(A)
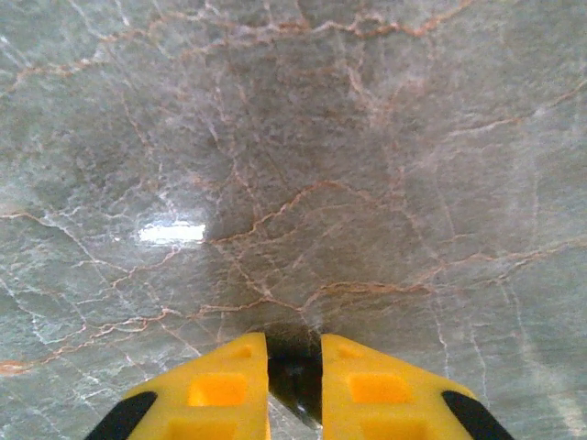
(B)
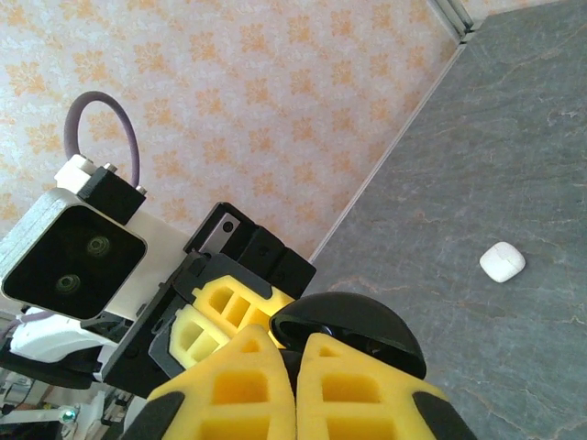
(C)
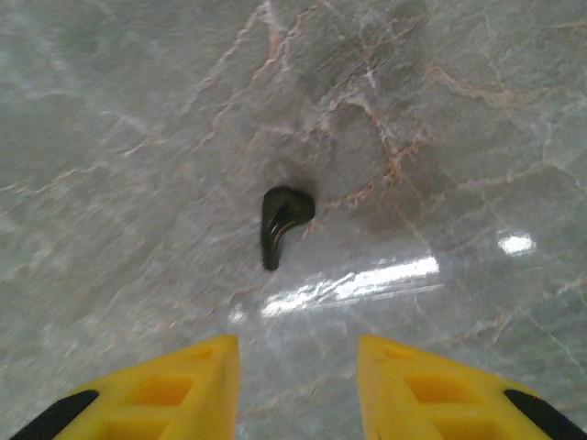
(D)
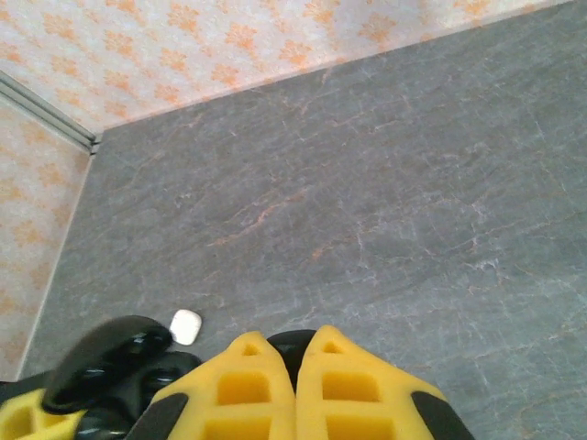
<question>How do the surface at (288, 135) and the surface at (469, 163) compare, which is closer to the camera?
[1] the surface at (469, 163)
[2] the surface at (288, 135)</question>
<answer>[1]</answer>
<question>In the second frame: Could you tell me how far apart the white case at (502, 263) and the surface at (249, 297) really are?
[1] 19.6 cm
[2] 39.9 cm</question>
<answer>[2]</answer>
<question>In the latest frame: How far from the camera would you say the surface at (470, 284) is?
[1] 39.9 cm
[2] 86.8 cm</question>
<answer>[1]</answer>
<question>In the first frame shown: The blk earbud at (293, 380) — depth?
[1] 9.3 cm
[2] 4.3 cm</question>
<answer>[1]</answer>
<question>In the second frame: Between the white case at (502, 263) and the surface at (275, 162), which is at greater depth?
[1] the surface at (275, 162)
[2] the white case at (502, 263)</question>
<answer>[1]</answer>
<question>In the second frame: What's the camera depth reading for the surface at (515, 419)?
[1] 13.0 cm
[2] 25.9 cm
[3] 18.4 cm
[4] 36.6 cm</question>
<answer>[4]</answer>
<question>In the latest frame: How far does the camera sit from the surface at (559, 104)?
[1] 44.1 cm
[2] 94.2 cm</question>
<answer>[1]</answer>
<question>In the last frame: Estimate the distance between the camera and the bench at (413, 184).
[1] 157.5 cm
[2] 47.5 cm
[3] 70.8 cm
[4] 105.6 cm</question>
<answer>[2]</answer>
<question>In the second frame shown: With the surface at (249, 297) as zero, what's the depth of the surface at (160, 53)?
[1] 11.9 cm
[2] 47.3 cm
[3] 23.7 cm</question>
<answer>[2]</answer>
